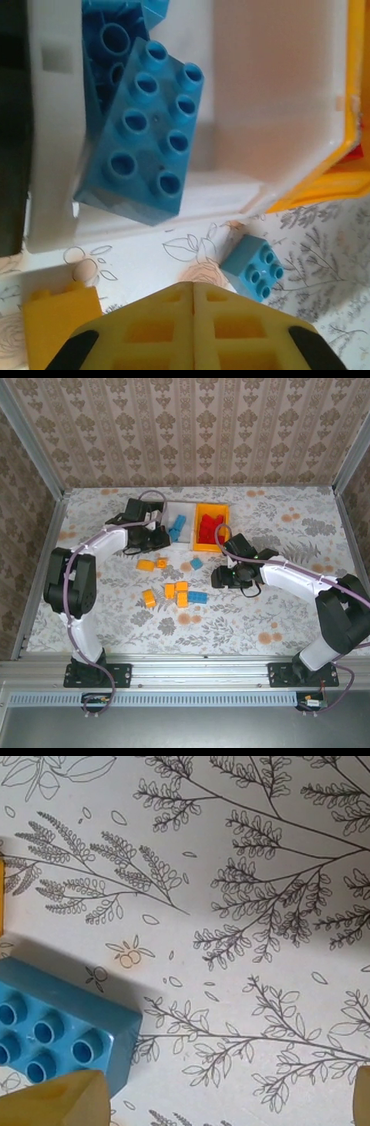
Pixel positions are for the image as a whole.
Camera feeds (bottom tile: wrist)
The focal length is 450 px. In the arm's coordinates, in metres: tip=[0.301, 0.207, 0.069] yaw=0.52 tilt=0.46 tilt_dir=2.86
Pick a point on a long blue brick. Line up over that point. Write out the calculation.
Long blue brick: at (46, 1027)
Spot straight below the gripper: (286, 1008)
Error right in the image: about -0.081 m
Error up in the image: about -0.008 m
Image right, in the arm's axes = (cos(yaw), sin(yaw)) = (cos(0.52), sin(0.52)) = (0.868, 0.497)
Image up, in the arm's axes = (-sin(yaw), cos(yaw)) = (-0.497, 0.868)
Move = error right * image right + error up * image up = -0.081 * (0.868, 0.497) + (-0.008) * (-0.497, 0.868) = (-0.066, -0.047) m
Target = tip + move = (0.301, 0.207) + (-0.066, -0.047) = (0.235, 0.160) m
Length of the move = sqrt((-0.066)^2 + (-0.047)^2) = 0.081 m
Lined up before the move (within 0.02 m)? 0.081 >= 0.02, so no
